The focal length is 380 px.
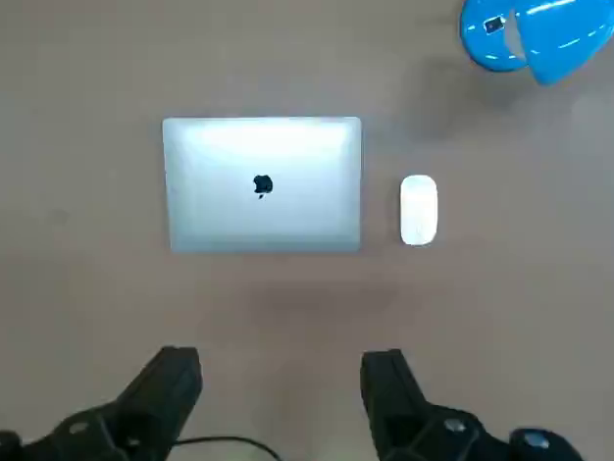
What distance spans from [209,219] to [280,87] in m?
0.232

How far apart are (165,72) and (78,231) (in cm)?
29.1

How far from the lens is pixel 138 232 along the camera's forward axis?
614 mm

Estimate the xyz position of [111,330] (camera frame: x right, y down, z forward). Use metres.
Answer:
(-0.333, 0.170, 0.640)

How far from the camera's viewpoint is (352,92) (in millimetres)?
585

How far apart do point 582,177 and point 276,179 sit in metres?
0.494

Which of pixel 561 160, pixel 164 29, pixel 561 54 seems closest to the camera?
pixel 561 54

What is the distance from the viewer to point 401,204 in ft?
1.980

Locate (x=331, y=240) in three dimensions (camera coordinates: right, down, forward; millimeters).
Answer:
(39, 17, 612)

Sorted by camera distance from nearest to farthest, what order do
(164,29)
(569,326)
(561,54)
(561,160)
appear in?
1. (561,54)
2. (164,29)
3. (561,160)
4. (569,326)

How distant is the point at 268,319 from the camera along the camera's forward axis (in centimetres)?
63.9

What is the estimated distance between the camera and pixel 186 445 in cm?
67.6

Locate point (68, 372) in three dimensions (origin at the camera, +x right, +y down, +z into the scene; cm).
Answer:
(-41.5, 24.7, 65.1)

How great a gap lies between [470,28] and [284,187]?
0.363 metres

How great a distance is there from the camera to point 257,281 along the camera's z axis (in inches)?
24.75

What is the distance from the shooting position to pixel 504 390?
26.22 inches

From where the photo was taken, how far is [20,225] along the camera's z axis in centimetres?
61.0

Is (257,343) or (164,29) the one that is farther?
(257,343)

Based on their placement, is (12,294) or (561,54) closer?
(561,54)

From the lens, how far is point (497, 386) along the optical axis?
26.17 inches

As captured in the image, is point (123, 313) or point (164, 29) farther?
point (123, 313)

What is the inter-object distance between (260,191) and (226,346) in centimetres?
27.2

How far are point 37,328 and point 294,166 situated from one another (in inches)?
20.28
